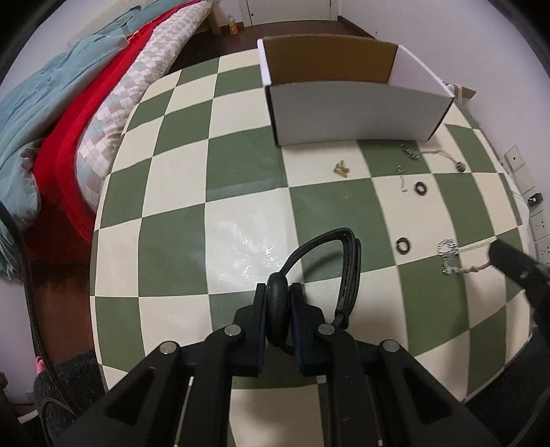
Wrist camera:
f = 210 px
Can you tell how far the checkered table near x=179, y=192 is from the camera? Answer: about 19.0 cm
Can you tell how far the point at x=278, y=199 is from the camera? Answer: about 17.6 cm
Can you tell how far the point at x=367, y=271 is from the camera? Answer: about 15.1 cm
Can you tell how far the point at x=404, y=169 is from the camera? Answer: about 17.5 cm
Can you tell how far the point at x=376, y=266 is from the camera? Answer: about 15.1 cm
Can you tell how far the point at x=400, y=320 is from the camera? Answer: about 13.6 cm
